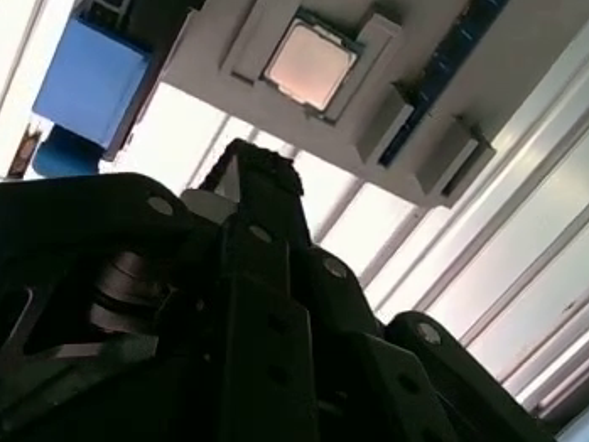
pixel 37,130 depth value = 13 inches
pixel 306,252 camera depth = 5 inches
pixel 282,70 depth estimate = 12 inches
